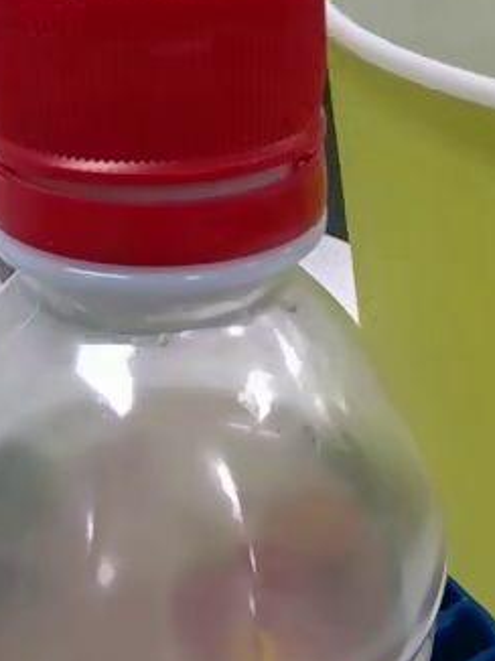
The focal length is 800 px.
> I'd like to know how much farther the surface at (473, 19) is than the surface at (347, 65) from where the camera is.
3.8in
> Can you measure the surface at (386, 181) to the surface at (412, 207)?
0.4in
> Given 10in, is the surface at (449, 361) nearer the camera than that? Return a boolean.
true
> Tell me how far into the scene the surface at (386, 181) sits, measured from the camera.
7.8in
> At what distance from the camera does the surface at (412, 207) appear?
7.6in
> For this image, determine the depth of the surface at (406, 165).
7.3in
